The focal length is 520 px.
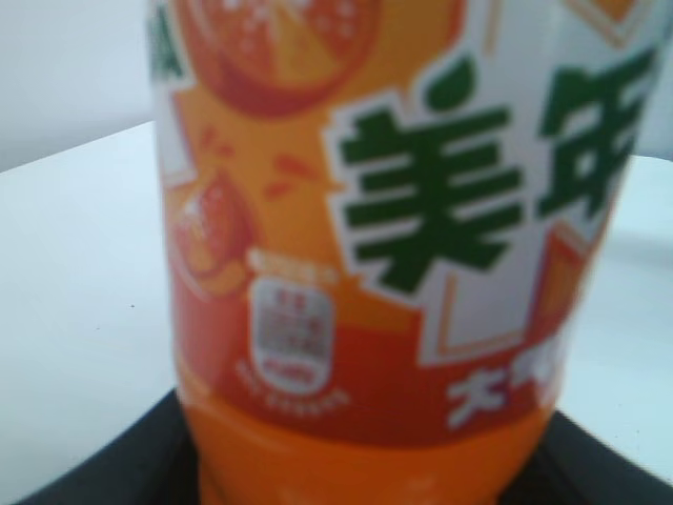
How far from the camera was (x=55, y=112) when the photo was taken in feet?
1.943

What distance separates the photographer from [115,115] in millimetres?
669

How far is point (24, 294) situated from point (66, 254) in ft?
0.162

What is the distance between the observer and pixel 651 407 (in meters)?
0.265

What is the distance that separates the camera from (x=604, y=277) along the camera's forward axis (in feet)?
1.228

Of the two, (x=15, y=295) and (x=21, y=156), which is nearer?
(x=15, y=295)

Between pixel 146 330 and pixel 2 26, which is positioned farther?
pixel 2 26

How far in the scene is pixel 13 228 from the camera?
391 millimetres

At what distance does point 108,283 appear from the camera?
333mm

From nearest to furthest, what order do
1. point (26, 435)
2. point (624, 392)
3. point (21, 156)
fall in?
point (26, 435)
point (624, 392)
point (21, 156)

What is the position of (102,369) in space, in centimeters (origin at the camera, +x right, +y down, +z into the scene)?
(-11.8, 6.8, 26.4)

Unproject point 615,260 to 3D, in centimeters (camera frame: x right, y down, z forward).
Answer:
(21.2, 1.9, 39.7)

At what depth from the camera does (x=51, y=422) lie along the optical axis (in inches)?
9.20

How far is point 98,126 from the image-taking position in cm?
65.2

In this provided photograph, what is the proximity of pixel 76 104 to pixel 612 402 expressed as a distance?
614 mm

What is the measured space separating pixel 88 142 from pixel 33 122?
0.188 ft

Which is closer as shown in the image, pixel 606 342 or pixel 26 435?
pixel 26 435

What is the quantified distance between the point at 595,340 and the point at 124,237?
0.328m

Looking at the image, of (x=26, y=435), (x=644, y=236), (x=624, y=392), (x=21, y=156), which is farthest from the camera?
(x=21, y=156)

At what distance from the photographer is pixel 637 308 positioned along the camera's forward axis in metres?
0.341

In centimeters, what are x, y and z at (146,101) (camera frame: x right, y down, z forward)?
(-25.9, -18.2, 70.9)

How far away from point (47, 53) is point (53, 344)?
16.30 inches

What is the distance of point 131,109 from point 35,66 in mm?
146
